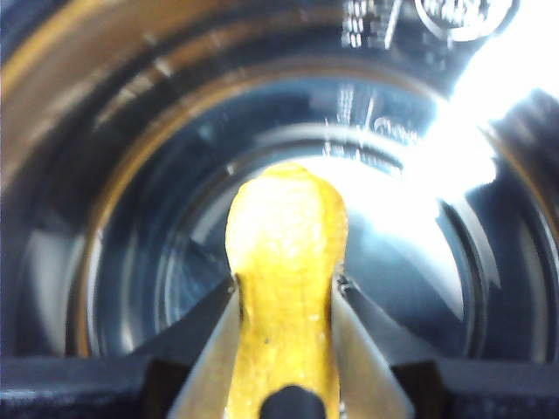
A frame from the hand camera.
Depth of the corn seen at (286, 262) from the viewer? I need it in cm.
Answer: 12.5 cm
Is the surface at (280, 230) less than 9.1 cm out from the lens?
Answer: nope
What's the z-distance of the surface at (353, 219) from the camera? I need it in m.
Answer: 0.191 m
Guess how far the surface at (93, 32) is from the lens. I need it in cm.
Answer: 12.2 cm
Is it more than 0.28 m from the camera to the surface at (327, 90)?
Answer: nope
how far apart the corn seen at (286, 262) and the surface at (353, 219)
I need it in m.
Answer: 0.074 m
